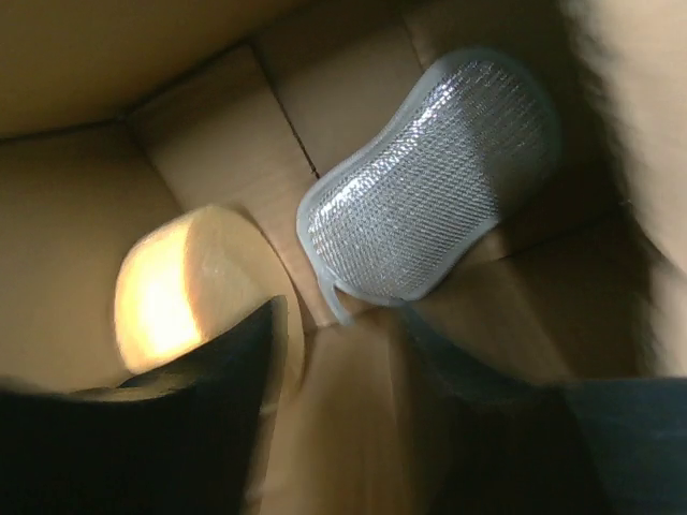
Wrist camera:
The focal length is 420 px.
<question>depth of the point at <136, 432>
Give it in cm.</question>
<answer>4.9 centimeters</answer>
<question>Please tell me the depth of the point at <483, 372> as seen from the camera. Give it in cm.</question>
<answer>8.5 centimeters</answer>
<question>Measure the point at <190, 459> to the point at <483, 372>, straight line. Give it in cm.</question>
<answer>5.6 centimeters</answer>
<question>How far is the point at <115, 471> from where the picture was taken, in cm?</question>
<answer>4.9 centimeters</answer>
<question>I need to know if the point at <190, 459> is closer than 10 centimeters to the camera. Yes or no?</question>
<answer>Yes</answer>
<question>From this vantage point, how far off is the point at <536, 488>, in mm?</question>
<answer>37 millimeters</answer>
